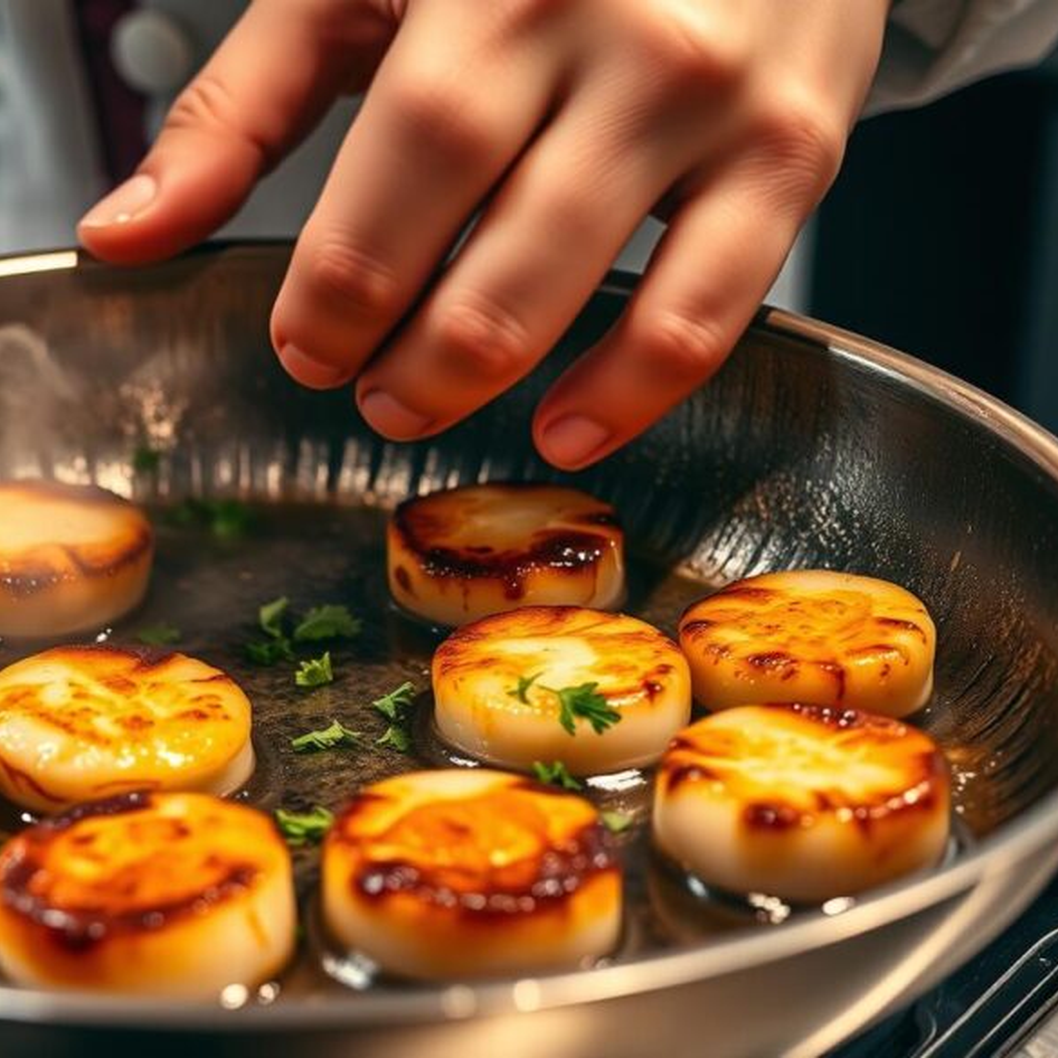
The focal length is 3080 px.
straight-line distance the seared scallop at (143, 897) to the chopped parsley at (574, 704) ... 9.3 cm
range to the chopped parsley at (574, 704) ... 49.9 cm
